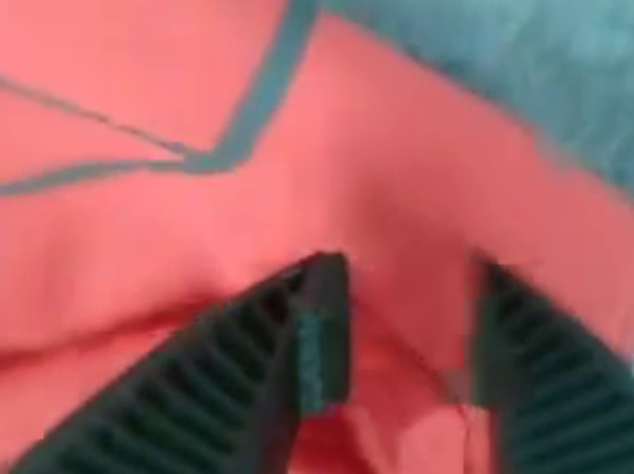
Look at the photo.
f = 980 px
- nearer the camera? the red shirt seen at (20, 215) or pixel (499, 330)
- Pixel (499, 330).
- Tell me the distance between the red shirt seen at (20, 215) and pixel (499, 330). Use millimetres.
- About 74 millimetres.
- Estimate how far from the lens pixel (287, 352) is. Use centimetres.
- About 11.6 centimetres.
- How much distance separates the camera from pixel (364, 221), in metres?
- About 0.141 metres.
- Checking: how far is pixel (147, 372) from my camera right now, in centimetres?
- About 10.8 centimetres.
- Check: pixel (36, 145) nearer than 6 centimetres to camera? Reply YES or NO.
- NO.
